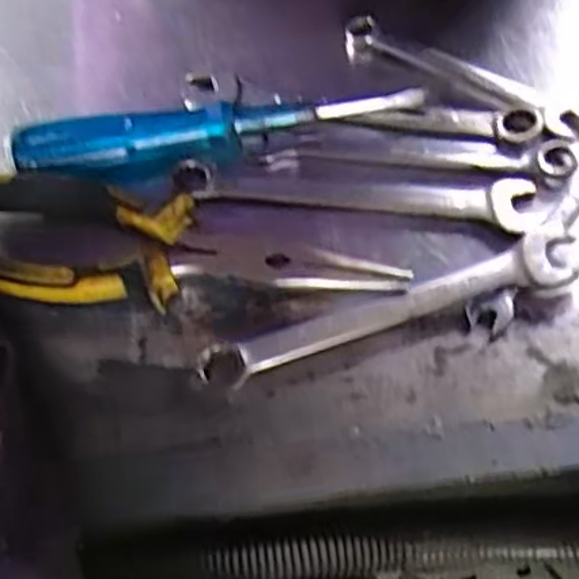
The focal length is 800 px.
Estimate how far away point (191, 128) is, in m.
0.36
